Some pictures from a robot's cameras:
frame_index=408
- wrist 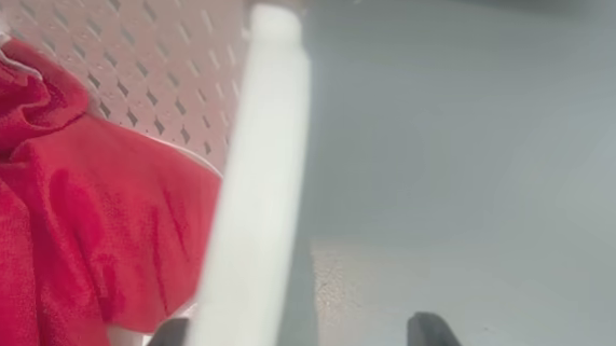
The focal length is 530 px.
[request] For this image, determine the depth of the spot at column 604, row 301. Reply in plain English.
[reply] That's 0.21 metres.
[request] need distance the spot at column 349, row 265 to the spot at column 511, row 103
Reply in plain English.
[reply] Somewhere around 0.10 metres.
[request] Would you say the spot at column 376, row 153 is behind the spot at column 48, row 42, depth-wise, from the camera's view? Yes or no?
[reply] yes
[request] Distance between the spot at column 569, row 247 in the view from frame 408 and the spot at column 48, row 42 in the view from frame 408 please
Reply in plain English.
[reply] I'd say 0.21 metres.
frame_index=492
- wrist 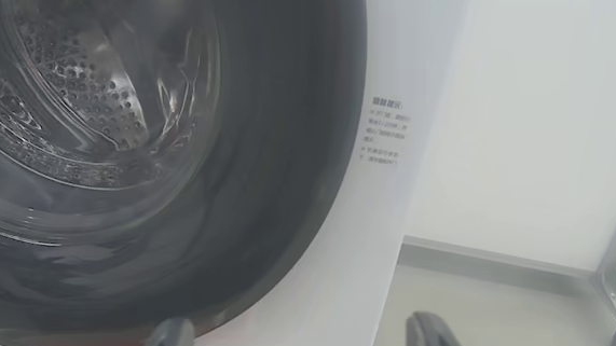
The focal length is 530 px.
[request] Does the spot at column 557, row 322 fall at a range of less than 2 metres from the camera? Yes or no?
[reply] yes
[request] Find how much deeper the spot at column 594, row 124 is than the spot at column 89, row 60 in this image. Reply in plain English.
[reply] Depth difference is 0.54 metres.
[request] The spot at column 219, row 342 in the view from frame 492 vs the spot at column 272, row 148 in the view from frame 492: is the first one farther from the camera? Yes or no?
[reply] yes
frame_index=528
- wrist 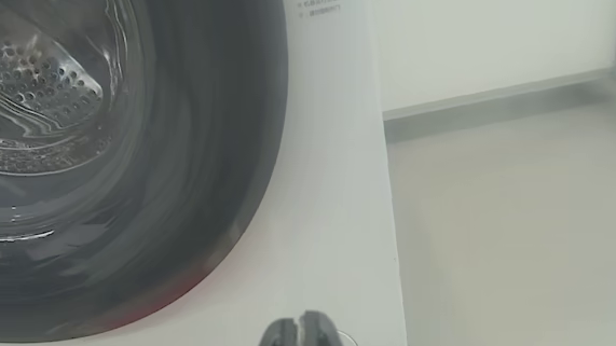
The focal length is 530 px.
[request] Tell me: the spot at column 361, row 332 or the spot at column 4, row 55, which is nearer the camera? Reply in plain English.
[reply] The spot at column 4, row 55, by the look of it.
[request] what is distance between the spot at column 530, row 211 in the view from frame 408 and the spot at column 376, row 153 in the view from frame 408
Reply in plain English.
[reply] It's about 0.07 metres.
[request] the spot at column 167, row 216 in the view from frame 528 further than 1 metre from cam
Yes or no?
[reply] no
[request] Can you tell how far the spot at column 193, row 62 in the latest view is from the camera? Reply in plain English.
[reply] The depth is 0.35 metres.
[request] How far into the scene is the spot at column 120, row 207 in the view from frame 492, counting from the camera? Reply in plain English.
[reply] Depth: 0.44 metres.
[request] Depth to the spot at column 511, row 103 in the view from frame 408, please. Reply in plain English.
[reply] Depth: 0.24 metres.
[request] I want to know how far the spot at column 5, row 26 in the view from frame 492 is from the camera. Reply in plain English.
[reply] Looks like 0.41 metres.
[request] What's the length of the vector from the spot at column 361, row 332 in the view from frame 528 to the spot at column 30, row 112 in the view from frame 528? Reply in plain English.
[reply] Looks like 0.36 metres.
